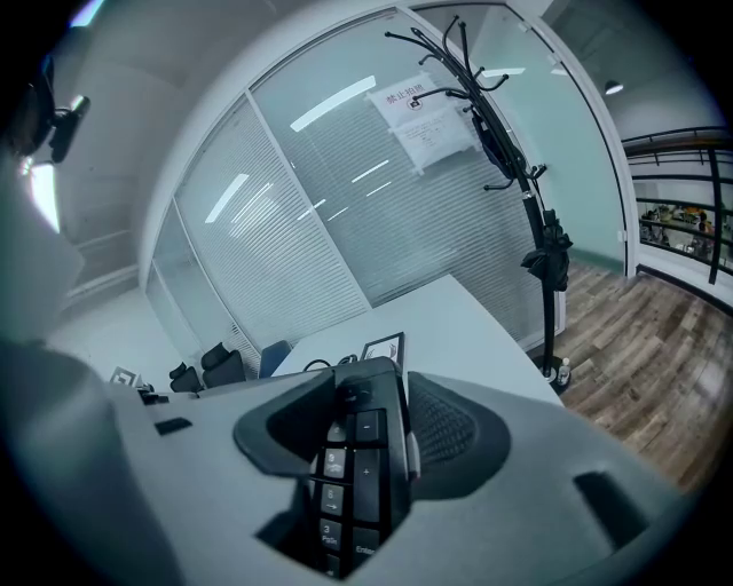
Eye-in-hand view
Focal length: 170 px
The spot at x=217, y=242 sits 0.976 m from the camera.
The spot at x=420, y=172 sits 0.659 m from the camera.
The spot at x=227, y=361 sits 1.213 m from the camera.
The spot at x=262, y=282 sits 1.007 m from the camera.
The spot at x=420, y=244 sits 0.779 m from the camera.
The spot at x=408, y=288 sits 0.865 m from the camera.
